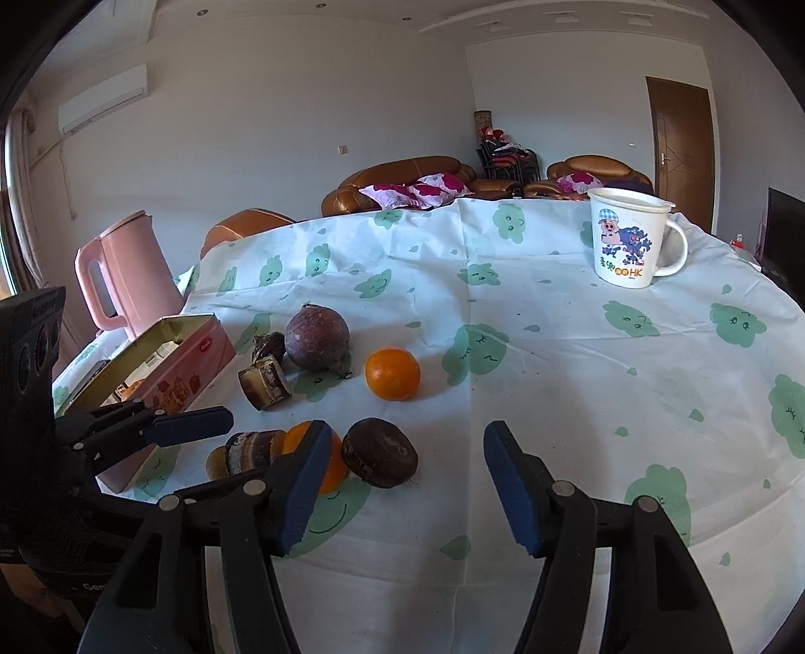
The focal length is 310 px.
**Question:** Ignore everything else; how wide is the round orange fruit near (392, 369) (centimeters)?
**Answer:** 3.5 centimeters wide.

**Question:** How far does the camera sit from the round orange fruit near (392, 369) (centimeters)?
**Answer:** About 18.7 centimeters from the camera.

